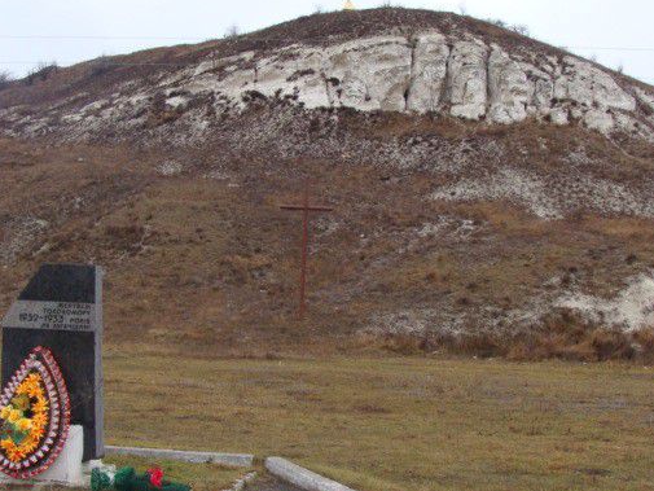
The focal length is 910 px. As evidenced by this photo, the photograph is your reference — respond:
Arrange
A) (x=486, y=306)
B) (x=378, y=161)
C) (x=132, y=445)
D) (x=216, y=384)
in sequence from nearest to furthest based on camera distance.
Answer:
(x=132, y=445) < (x=216, y=384) < (x=486, y=306) < (x=378, y=161)

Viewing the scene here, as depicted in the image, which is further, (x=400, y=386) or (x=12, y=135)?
(x=12, y=135)

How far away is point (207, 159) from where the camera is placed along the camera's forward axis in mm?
46441

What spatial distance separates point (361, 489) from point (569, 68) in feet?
158

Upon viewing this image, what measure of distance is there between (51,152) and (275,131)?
42.5 ft

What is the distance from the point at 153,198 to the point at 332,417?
89.3 feet

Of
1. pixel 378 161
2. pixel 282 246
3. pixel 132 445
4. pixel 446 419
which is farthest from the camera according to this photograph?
pixel 378 161

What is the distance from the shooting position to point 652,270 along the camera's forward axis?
32.9 metres

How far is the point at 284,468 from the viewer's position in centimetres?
1054

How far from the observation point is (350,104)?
4988 centimetres

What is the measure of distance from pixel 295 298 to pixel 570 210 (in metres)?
14.1

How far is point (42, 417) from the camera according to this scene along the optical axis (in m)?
9.62

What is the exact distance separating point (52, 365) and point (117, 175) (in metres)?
36.7

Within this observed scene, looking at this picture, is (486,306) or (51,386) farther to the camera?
(486,306)

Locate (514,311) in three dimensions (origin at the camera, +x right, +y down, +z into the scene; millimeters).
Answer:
(6316, 2221, 30803)

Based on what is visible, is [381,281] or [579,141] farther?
[579,141]

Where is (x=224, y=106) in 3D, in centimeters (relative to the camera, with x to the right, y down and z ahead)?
(-577, -781, 5143)

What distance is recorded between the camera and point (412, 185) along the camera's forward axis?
4304cm

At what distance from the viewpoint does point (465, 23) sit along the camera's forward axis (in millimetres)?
57176

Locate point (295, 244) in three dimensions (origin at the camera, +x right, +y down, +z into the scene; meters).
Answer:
(-1.30, -0.05, 38.21)

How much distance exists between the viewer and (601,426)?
1526 centimetres

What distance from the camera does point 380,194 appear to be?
4222cm

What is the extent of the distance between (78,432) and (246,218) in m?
30.5
